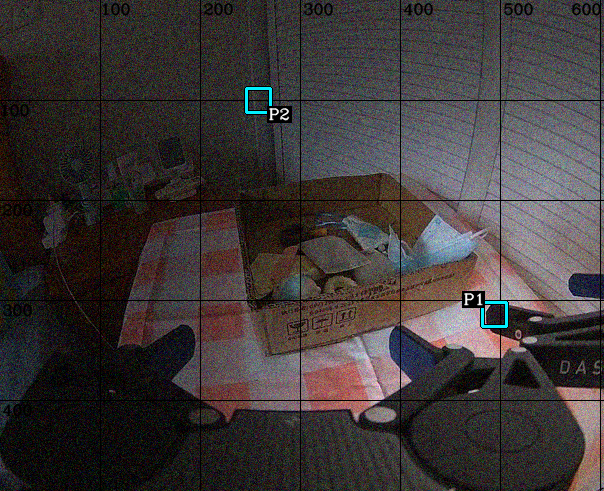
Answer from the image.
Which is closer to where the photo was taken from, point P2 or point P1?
For point P2 versus point P1, closer to the camera is point P1.
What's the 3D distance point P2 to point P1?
The distance from point P2 to point P1 is 40.5 inches.
